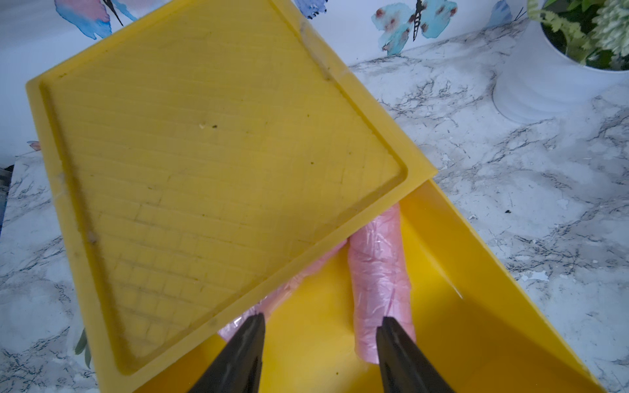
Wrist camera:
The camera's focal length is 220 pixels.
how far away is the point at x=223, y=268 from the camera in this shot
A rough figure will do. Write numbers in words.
Ten centimetres
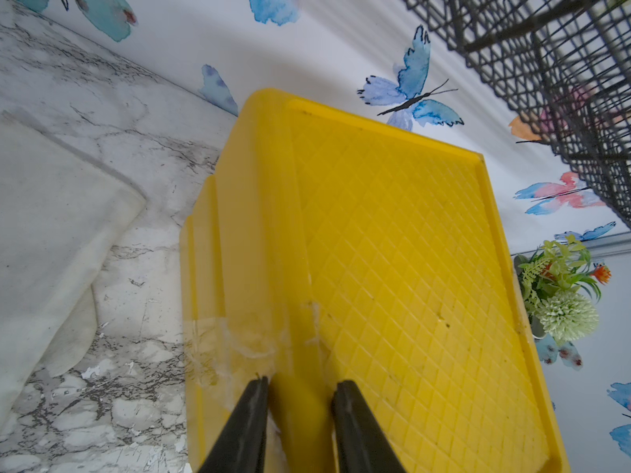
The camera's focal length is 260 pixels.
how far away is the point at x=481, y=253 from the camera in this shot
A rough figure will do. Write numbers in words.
Eighteen centimetres
